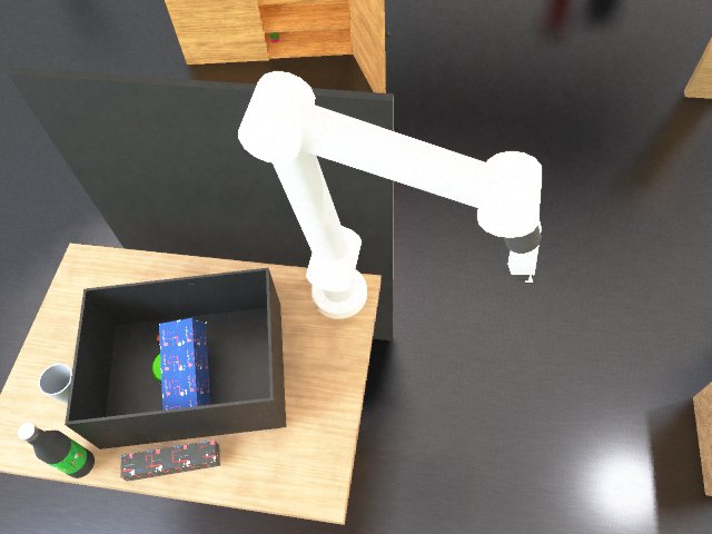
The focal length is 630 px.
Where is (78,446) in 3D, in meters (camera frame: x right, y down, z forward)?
(-0.559, 0.362, 1.274)

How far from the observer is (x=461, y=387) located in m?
2.12

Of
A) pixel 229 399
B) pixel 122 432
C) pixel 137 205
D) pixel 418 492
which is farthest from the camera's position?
pixel 418 492

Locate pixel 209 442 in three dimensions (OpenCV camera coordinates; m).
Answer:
(-0.302, 0.362, 1.305)

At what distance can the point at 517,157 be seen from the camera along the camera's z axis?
1.06 m

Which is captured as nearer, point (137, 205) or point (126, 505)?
point (137, 205)

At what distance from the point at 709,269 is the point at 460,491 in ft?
4.06

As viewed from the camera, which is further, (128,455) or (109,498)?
(109,498)

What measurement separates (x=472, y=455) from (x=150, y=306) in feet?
3.71

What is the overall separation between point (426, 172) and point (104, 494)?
1.59m

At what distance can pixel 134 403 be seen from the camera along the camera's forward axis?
1.40m

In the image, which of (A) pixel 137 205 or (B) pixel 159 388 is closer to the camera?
(B) pixel 159 388

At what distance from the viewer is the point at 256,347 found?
1.45 m

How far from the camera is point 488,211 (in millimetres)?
1042

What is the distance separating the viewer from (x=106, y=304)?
1.41 m

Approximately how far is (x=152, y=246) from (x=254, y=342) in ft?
2.07

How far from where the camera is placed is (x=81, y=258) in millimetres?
1609

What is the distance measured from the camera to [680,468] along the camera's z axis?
1953 mm

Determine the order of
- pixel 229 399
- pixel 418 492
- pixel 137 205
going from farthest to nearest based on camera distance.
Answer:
pixel 418 492 > pixel 137 205 > pixel 229 399

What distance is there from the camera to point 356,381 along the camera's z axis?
140.0 cm

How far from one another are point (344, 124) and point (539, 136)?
1.88m

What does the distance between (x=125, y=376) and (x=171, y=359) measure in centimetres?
18.2

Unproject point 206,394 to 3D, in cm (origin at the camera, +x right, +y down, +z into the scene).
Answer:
(-31.7, 27.0, 134.0)
